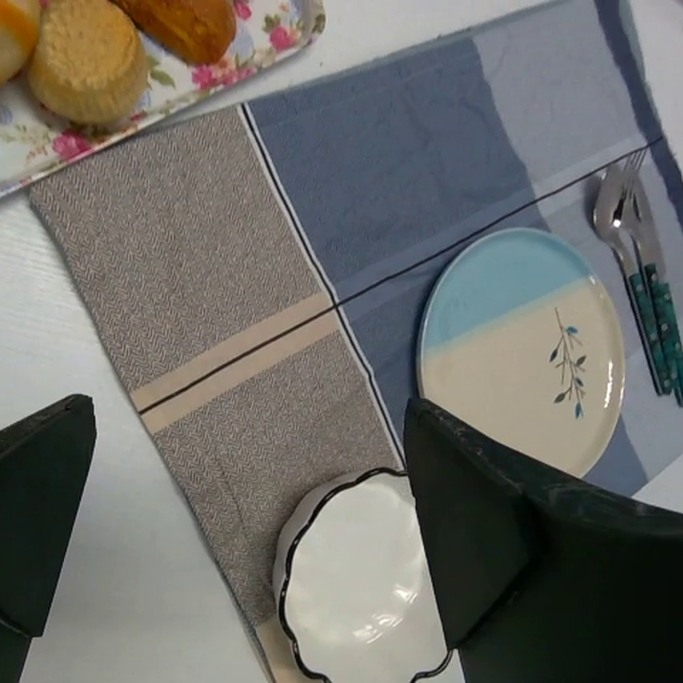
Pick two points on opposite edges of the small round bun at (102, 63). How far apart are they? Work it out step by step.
Real size ≈ 6.1 cm
Edge pixels: (30, 63), (147, 63)
Size in the image = 147 − 30 = 117 px
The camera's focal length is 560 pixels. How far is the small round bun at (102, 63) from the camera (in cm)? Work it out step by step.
Depth = focal length × real size ÷ size in the image = 560 × 6.1 ÷ 117 = 29.2 cm
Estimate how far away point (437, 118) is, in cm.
42.2
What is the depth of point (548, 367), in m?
0.44
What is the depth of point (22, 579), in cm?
10.6
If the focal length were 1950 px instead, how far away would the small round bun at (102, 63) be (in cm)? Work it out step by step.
Depth = focal length × real size ÷ size in the image = 1950 × 6.1 ÷ 117 = 101.7 cm
